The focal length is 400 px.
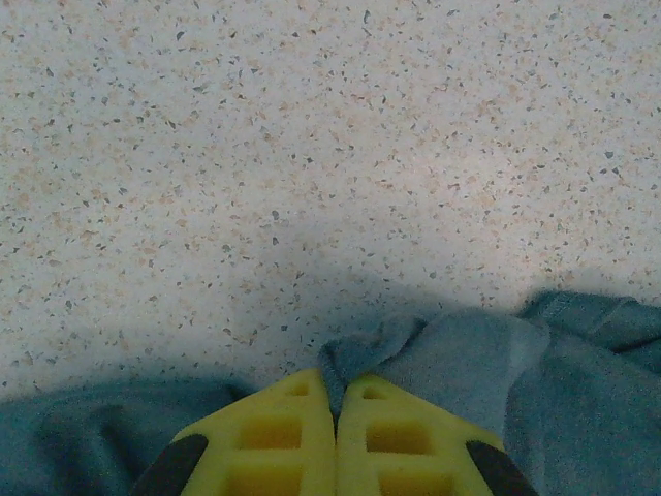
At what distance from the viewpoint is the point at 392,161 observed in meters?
0.190

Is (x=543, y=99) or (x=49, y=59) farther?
(x=543, y=99)

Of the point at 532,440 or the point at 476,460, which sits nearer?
the point at 476,460

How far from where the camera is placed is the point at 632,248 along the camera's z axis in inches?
7.96

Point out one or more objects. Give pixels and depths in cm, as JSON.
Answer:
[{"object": "cloth", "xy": [475, 362], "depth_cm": 14.9}]

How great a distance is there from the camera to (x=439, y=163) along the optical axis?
0.192 meters

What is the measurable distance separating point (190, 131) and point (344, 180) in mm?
73

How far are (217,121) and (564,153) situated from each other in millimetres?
169

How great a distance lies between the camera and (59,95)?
6.87 inches

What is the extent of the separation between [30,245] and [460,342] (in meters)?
0.185

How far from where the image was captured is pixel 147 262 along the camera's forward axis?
0.179 m

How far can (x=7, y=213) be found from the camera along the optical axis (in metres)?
0.173

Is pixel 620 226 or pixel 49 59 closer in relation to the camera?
pixel 49 59

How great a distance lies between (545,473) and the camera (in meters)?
0.163

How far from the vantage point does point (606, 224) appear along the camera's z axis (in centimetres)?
20.1

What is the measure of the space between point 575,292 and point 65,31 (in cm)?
26.7

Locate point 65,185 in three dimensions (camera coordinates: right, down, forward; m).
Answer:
(-0.116, -0.027, 0.175)

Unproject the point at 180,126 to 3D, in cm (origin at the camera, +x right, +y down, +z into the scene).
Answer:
(-6.7, -5.4, 18.0)
